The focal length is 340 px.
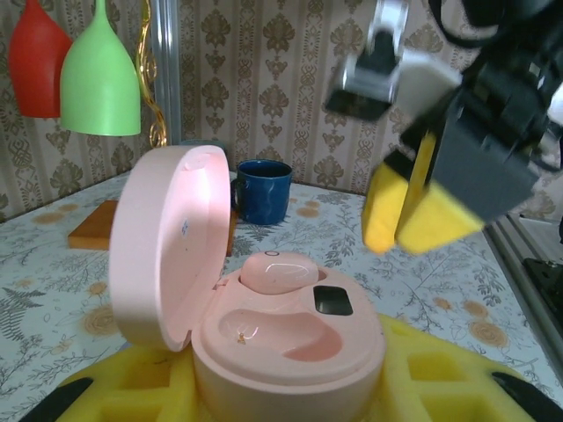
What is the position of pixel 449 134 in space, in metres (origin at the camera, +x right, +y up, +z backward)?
(0.082, 0.038, -0.170)

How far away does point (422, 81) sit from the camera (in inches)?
8.24

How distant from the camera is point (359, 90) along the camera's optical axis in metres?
0.210

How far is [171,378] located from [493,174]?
17.2 cm

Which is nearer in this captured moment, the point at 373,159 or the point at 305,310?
the point at 305,310

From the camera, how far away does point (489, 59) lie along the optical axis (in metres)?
0.213

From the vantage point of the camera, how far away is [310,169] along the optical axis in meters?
0.785

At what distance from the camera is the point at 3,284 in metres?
0.374

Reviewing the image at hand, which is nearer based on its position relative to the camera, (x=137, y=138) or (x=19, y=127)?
(x=19, y=127)

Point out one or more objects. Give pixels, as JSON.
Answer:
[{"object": "pink charging case", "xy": [290, 352]}]

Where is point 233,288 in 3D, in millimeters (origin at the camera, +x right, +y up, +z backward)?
(-12, -18, -82)

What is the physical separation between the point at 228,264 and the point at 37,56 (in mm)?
318

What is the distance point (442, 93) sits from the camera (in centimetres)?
21.0

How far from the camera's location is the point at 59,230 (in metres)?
0.486

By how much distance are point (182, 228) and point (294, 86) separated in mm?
704

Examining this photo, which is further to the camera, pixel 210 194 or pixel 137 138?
pixel 137 138

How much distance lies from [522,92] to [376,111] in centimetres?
7.9

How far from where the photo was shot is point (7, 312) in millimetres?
338
